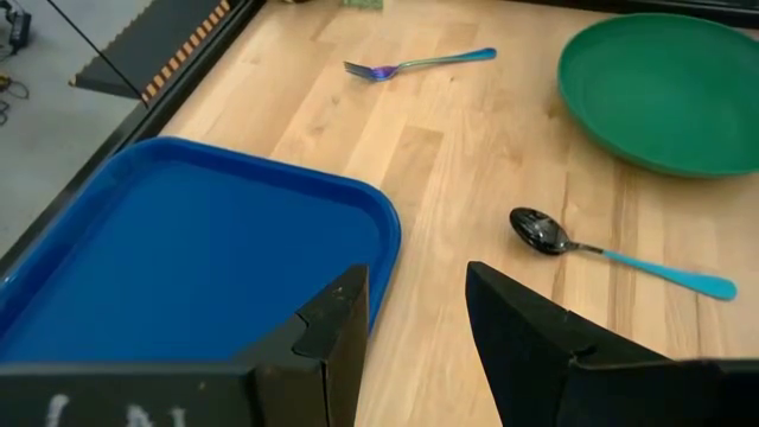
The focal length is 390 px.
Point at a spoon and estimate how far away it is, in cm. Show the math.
Location: (539, 230)
Edge pixels: (510, 221), (727, 299)
Size in the image = √((727 - 510)² + (299 - 221)²) = 231 px
True size ≈ 19.6 cm
Distance = focal length × true size / size in the image = 390 × 19.6 / 231 = 33.1 cm
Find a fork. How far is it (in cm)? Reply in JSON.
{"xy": [381, 72], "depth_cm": 50.8}
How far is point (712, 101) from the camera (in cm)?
43.8
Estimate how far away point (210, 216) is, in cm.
41.7
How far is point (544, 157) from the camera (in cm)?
42.4
